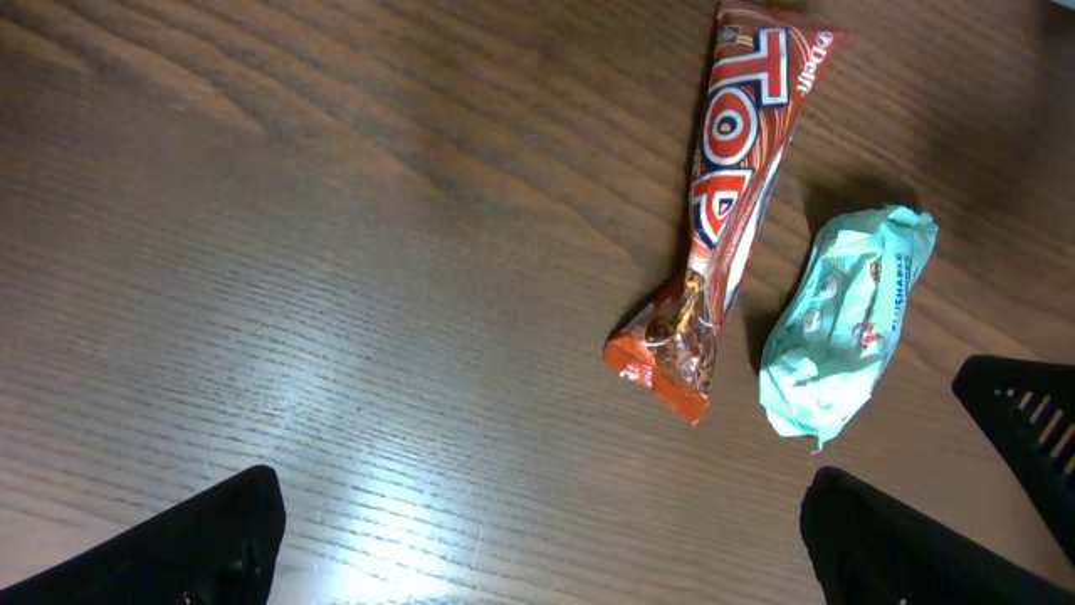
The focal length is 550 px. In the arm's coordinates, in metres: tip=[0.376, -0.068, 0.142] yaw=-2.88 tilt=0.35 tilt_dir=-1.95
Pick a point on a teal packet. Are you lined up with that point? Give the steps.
Teal packet: pixel (830, 347)
Spot straight below the gripper: (465, 320)
Error right in the picture ≈ 0.158 m
Error up in the picture ≈ -0.009 m
Picture right, in the arm's axes = (cos(yaw), sin(yaw)) = (cos(-2.88), sin(-2.88)) = (-0.966, -0.259)
Picture up, in the arm's axes = (-sin(yaw), cos(yaw)) = (0.259, -0.966)
Move = error right * picture right + error up * picture up = 0.158 * (-0.966, -0.259) + (-0.009) * (0.259, -0.966) = (-0.155, -0.032) m
Target = tip + move = (0.376, -0.068) + (-0.155, -0.032) = (0.221, -0.100) m
Distance to move = sqrt((-0.155)^2 + (-0.032)^2) = 0.158 m
Lined up (within 0.02 m)? 0.158 >= 0.02, so no
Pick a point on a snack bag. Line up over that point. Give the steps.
Snack bag: pixel (775, 44)
Spot straight below the gripper: (465, 320)
Error right in the picture ≈ 0.120 m
Error up in the picture ≈ 0.115 m
Picture right, in the arm's axes = (cos(yaw), sin(yaw)) = (cos(-2.88), sin(-2.88)) = (-0.966, -0.259)
Picture up, in the arm's axes = (-sin(yaw), cos(yaw)) = (0.259, -0.966)
Move = error right * picture right + error up * picture up = 0.120 * (-0.966, -0.259) + 0.115 * (0.259, -0.966) = (-0.086, -0.142) m
Target = tip + move = (0.376, -0.068) + (-0.086, -0.142) = (0.290, -0.210) m
Distance to move = sqrt((-0.086)^2 + (-0.142)^2) = 0.166 m
Lined up before moving (within 0.02 m)? 0.166 >= 0.02, so no
